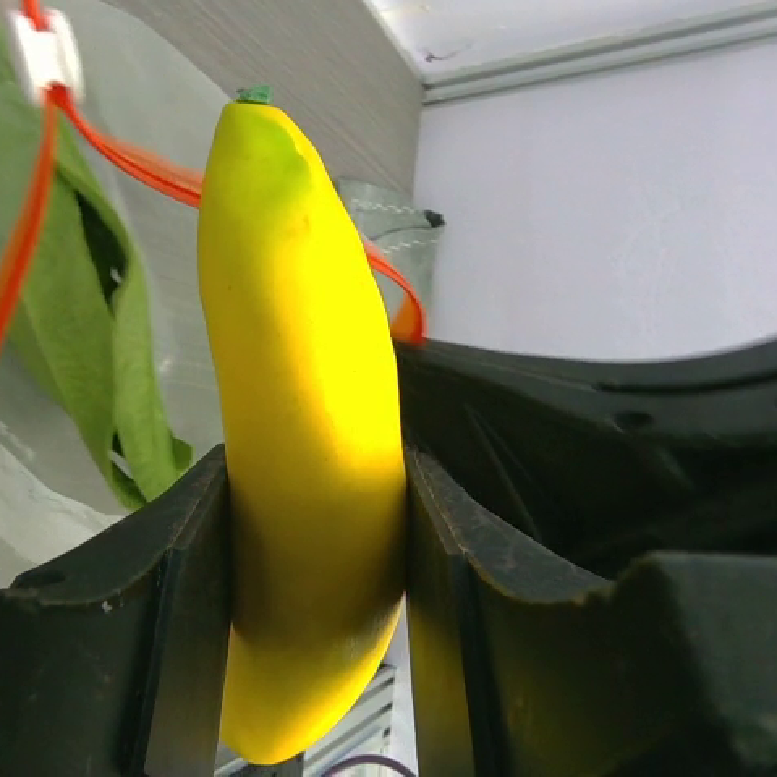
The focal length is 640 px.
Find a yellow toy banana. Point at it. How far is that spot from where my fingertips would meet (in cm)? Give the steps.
Where the fingertips would meet: at (316, 463), depth ~ 14.9 cm
Yellow toy banana: at (301, 348), depth ~ 10.4 cm
Ahead = object depth - fingertip depth = 10.4 - 14.9 = -4.5 cm
Right of the fingertips ~ -0.2 cm
Down from the fingertips ~ -2.4 cm
Total distance = sqrt(ahead**2 + right**2 + down**2) = sqrt((-4.5)**2 + (-0.2)**2 + (-2.4)**2) = 5.1 cm
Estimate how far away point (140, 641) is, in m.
0.071
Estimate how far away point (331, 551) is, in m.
0.112
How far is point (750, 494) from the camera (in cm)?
13.6
